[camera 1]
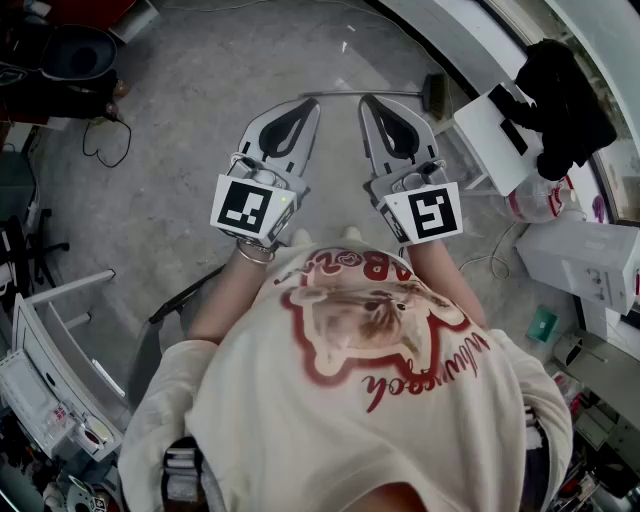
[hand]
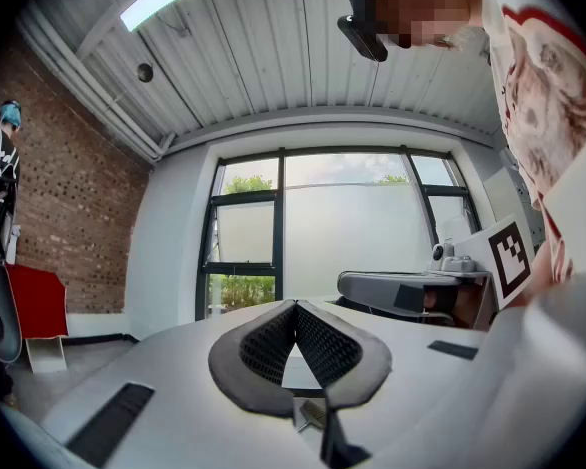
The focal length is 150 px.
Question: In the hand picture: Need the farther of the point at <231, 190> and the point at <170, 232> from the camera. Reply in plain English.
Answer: Of the point at <231, 190> and the point at <170, 232>, the one farther from the camera is the point at <231, 190>.

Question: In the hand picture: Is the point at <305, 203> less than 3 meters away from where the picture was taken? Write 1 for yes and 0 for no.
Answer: 1

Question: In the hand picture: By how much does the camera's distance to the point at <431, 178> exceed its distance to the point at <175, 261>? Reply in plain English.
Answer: The offset in depth of the point at <431, 178> relative to the point at <175, 261> is 0.24 meters.

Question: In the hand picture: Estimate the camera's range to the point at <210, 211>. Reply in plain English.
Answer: From where the picture was taken, the point at <210, 211> is about 1.66 meters away.

